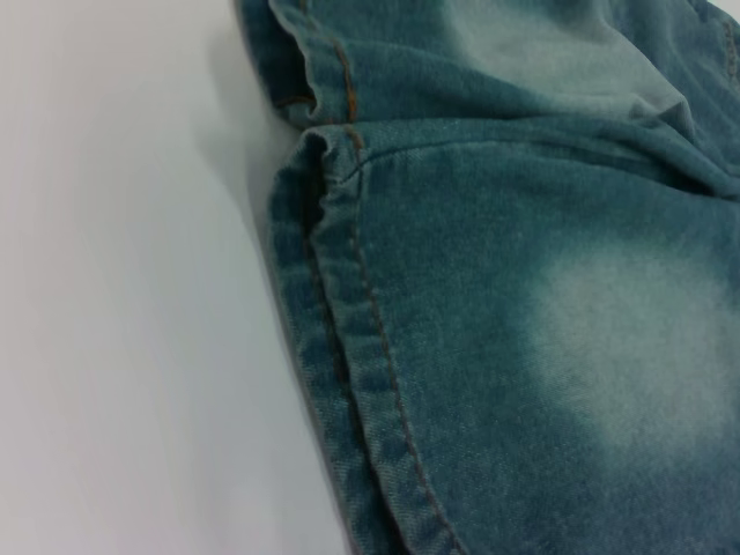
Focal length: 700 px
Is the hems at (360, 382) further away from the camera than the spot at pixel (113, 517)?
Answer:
Yep.
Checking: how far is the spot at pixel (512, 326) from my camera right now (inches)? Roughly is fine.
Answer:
Approx. 10 inches.
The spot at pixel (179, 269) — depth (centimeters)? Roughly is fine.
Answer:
Approx. 19 centimeters.
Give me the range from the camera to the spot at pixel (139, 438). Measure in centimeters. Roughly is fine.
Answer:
Approx. 17 centimeters.
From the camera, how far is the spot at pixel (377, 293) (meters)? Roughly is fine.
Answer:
Approx. 0.22 meters.
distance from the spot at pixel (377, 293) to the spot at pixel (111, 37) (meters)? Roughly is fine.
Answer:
Approx. 0.11 meters.
